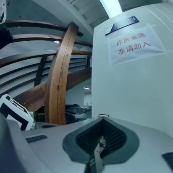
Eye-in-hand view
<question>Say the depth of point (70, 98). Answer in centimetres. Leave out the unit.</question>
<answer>222.7</answer>
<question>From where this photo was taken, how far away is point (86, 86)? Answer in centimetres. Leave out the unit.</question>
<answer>288.2</answer>
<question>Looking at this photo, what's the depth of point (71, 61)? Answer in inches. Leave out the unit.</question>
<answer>95.4</answer>
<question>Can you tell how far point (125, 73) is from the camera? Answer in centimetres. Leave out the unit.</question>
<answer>26.9</answer>
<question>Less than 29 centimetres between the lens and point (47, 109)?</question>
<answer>no</answer>
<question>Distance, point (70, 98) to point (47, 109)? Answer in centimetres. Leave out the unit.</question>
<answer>175.8</answer>
